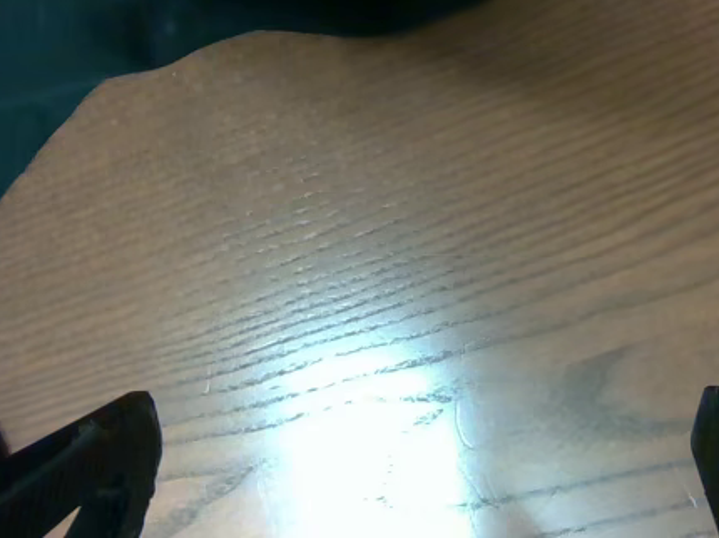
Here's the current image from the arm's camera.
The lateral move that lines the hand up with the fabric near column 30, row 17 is fifteen centimetres to the left.
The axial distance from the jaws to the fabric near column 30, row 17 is fourteen centimetres.
